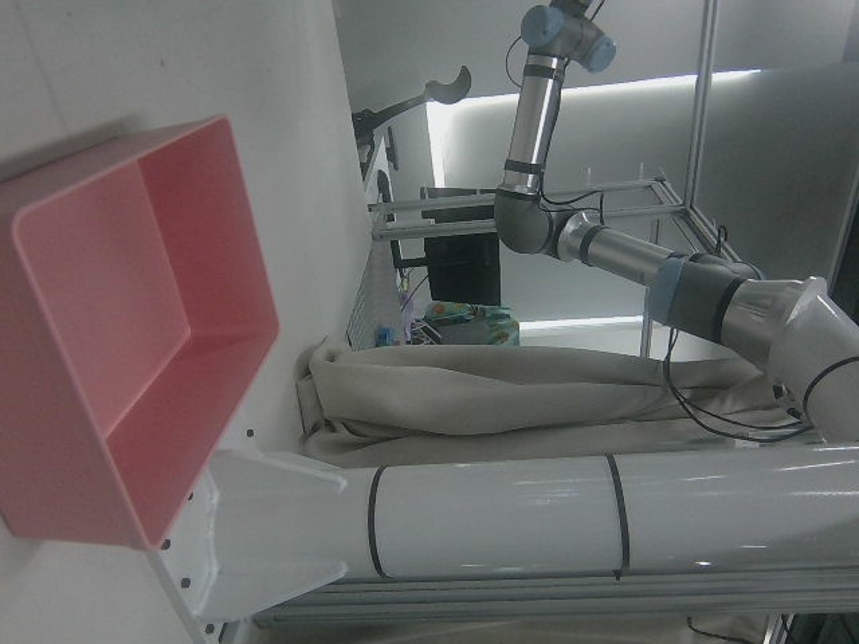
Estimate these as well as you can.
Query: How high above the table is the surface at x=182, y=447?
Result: 78 millimetres
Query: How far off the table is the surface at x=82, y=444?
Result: 88 millimetres
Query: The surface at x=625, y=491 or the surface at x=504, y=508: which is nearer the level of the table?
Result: the surface at x=504, y=508
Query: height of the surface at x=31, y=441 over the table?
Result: 56 millimetres
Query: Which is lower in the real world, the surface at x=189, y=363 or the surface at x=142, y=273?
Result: the surface at x=142, y=273
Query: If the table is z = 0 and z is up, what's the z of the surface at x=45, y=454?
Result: 61 millimetres
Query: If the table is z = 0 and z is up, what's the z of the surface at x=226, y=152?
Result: 94 millimetres
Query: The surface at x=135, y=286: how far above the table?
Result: 0 millimetres
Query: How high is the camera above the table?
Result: 338 millimetres
